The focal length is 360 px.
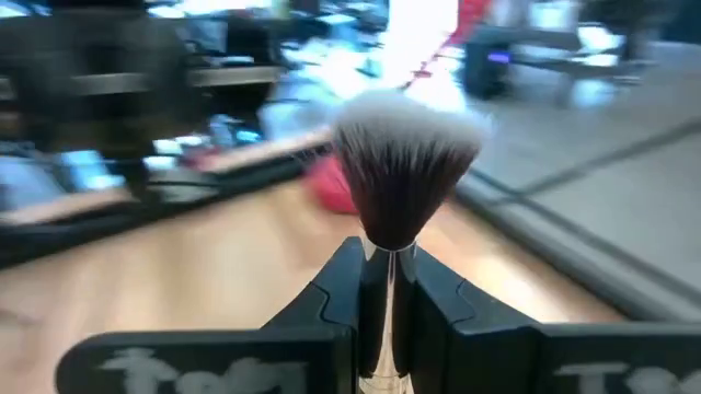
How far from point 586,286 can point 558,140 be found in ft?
8.048

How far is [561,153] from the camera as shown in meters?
2.233

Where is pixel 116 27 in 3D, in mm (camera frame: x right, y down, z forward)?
(-120, -86, 183)

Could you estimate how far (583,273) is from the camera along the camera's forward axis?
12.40 inches

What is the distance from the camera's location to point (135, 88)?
0.181 m

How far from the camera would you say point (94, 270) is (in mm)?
417

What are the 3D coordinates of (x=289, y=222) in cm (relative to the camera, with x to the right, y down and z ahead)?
(-7.5, 3.7, 45.9)

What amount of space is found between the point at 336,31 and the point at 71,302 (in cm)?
455.3

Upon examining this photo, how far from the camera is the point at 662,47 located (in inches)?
151.07

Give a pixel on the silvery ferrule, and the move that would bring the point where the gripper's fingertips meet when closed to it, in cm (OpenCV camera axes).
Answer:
(386, 261), offset (-0.1, -0.2, -2.1)

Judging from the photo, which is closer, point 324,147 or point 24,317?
point 24,317

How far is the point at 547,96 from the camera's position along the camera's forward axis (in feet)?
10.227

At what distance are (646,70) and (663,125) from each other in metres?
1.440

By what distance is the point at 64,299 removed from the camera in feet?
1.249

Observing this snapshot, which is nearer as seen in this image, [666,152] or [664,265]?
[664,265]

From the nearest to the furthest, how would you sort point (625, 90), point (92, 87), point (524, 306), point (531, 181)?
point (92, 87) → point (524, 306) → point (531, 181) → point (625, 90)

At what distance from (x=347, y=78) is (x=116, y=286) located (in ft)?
13.687

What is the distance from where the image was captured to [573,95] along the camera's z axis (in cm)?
307.2
